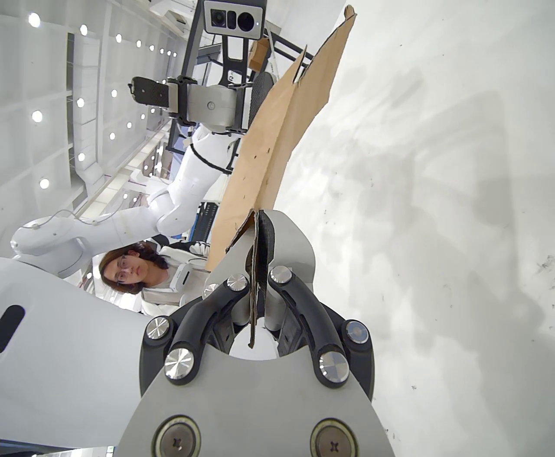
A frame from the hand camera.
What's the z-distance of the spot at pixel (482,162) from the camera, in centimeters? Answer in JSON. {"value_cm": 16.0}
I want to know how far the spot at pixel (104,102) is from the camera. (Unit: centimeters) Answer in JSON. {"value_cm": 383.7}
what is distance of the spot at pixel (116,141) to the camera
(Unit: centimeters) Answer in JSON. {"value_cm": 444.6}
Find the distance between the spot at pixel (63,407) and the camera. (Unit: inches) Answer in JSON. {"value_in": 9.4}
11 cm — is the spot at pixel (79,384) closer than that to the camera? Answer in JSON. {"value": false}
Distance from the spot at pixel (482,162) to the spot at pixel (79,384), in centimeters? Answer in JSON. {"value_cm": 52.8}
